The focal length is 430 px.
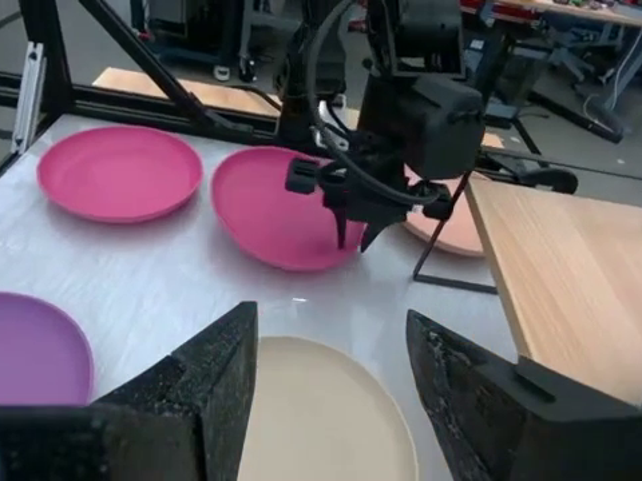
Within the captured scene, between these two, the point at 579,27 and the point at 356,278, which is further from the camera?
the point at 579,27

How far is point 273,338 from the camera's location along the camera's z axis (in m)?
0.388

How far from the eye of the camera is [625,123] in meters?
3.139

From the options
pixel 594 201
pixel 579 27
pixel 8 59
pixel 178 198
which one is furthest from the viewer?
pixel 579 27

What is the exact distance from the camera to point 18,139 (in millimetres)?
533

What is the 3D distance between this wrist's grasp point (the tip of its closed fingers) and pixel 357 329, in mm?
346

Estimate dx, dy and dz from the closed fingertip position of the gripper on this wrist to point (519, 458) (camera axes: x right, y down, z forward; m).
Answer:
(0.027, 0.012, -0.045)

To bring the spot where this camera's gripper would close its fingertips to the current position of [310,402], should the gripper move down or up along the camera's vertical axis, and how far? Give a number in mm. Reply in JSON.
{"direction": "down", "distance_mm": 119}

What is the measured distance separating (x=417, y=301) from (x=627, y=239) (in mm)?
197

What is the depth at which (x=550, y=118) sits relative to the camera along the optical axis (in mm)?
3028

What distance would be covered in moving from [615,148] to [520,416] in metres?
3.351

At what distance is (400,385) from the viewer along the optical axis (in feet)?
1.342

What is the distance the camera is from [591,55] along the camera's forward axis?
3.432m

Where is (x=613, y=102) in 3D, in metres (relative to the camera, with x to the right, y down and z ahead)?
(2.028, -0.966, 3.194)

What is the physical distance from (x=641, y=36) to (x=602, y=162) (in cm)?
96.3

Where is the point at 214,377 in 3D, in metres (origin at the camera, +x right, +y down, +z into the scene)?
(-0.017, 0.022, 0.067)

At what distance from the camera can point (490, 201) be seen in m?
0.397

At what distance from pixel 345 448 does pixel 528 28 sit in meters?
2.996

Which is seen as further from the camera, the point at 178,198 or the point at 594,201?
the point at 178,198

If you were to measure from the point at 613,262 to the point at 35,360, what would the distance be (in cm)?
47.6

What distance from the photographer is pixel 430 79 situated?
0.361m

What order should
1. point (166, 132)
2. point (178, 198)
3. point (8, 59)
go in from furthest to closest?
point (8, 59) → point (166, 132) → point (178, 198)

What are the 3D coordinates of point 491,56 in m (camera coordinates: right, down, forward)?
(0.962, -1.046, 2.548)

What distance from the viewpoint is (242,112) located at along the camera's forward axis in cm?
67.4

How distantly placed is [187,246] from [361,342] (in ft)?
0.709

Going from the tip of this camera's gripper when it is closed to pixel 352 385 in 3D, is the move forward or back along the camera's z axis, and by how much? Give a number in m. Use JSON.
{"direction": "forward", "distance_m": 0.271}

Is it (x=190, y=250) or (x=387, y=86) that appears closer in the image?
(x=387, y=86)
